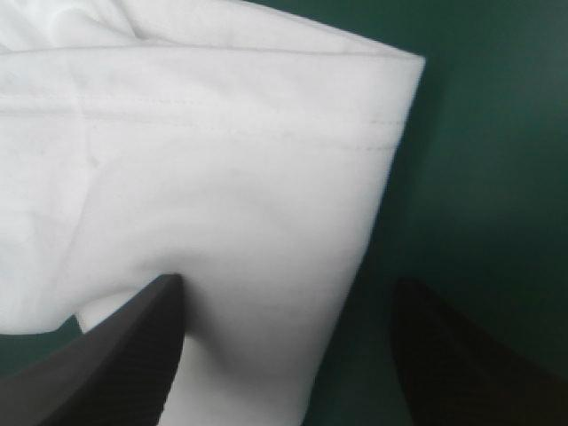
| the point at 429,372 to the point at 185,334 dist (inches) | 2.7 |
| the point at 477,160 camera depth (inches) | 4.2 |
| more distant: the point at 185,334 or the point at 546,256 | point at 185,334 |
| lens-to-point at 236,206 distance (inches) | 4.7 |
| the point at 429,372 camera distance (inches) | 3.8 |
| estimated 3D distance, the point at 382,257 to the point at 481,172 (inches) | 1.4 |
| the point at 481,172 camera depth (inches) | 4.2 |
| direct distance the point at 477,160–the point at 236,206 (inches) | 2.4 |
